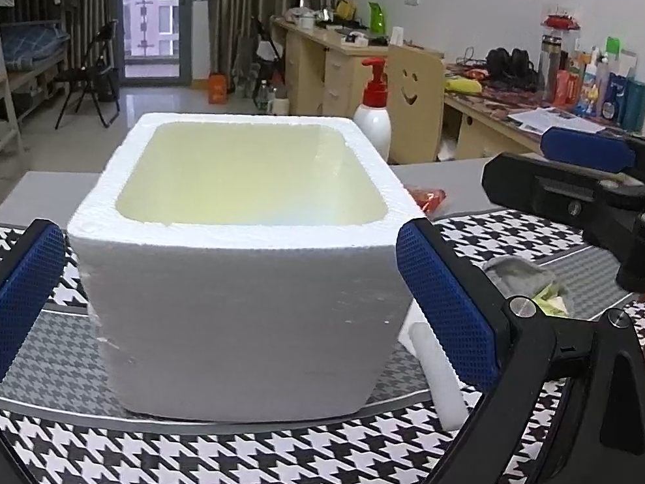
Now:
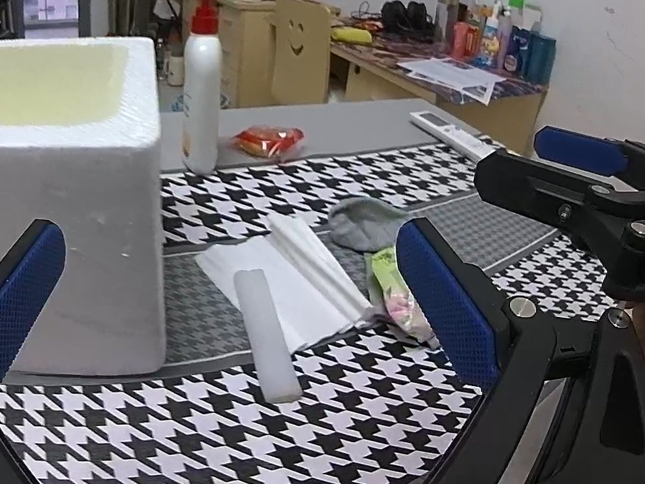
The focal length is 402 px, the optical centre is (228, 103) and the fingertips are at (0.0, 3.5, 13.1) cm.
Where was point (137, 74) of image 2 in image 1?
[374, 165]
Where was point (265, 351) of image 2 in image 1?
[440, 389]
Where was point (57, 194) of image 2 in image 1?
[353, 280]
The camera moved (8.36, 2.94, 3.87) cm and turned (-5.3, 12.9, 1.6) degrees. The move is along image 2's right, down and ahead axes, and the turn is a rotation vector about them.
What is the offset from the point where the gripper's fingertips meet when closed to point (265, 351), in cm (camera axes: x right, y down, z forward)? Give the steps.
Match in image 1: (440, 389)
Lens distortion: too large to triangulate
Estimated depth ≈ 20.9 cm
Right of the camera ≈ 2.2 cm
Down from the camera ≈ 14.9 cm
Offset = (right, down, depth) - fingertips = (2.2, 14.9, 20.9) - (0.0, 3.5, 13.1) = (2.2, 11.4, 7.8) cm
Between the fingers? no
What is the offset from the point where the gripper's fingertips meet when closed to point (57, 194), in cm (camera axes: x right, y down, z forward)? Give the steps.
Match in image 1: (353, 280)
Lens distortion: too large to triangulate
Estimated depth ≈ 13.6 cm
Right of the camera ≈ -6.3 cm
Down from the camera ≈ 3.4 cm
Offset = (right, down, depth) - fingertips = (-6.3, 3.4, 13.6) - (0.0, 3.5, 13.1) = (-6.3, -0.1, 0.5) cm
Between the fingers? no
